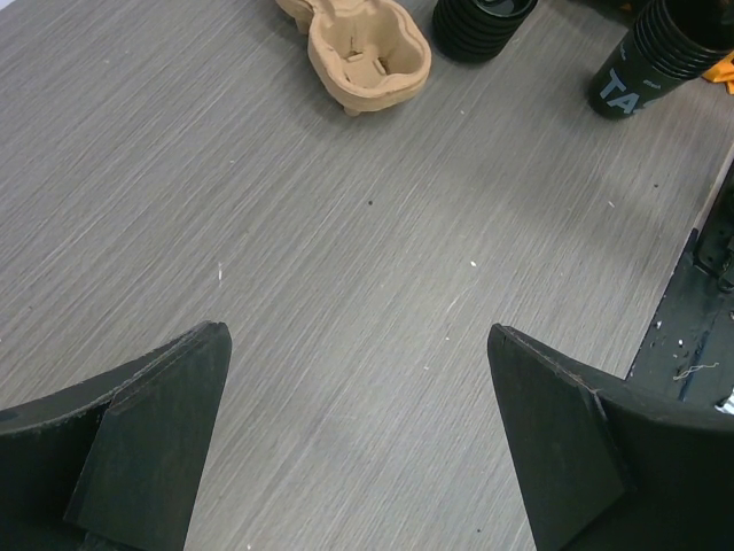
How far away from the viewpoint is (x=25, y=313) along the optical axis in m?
0.362

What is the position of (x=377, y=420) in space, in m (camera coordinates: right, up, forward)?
(0.009, -0.124, 0.391)

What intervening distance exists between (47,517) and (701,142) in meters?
0.694

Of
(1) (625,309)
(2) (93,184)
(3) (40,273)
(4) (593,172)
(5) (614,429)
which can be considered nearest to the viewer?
(5) (614,429)

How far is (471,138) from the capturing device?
0.486 meters

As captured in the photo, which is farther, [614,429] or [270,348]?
[270,348]

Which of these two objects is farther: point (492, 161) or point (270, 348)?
point (492, 161)

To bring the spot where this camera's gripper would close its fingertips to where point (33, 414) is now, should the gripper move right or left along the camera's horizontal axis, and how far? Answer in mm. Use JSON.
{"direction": "left", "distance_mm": 52}

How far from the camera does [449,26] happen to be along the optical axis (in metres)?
0.469

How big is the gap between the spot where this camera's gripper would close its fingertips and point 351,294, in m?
0.267

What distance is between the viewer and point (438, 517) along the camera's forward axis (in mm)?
379

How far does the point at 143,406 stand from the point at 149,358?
19 millimetres

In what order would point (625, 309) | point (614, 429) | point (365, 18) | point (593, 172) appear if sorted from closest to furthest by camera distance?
point (614, 429) < point (365, 18) < point (625, 309) < point (593, 172)

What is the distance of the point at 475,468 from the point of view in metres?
0.395

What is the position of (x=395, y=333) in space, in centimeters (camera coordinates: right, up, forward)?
(2.5, -5.1, 41.4)

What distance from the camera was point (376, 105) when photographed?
0.417 m

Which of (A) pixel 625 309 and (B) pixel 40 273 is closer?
(B) pixel 40 273

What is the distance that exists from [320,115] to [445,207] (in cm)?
15.8

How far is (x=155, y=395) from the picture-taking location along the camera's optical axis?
0.096 metres

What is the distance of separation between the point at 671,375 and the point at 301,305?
0.378m

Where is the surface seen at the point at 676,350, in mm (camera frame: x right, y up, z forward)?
(319, -75, 461)

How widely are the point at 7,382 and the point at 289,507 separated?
24.1 cm

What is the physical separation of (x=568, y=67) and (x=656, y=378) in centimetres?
37.1

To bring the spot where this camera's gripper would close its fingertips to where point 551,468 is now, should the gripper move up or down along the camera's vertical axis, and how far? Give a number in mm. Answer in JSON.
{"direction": "down", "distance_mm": 25}

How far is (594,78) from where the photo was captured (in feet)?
1.697

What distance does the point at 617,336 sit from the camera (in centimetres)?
45.6

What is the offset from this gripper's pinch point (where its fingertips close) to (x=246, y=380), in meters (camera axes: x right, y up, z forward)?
(-0.100, -0.068, 0.230)
